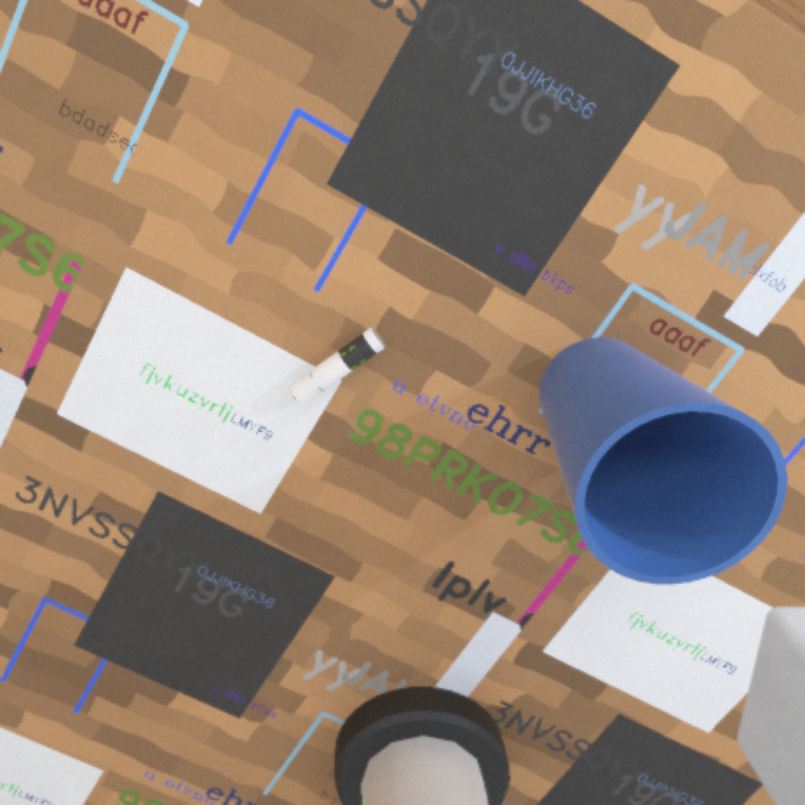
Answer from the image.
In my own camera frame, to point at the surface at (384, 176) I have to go up.
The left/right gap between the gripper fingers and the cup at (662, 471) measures 13.4 centimeters to the right.
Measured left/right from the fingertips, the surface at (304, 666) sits 1.0 centimeters to the left.
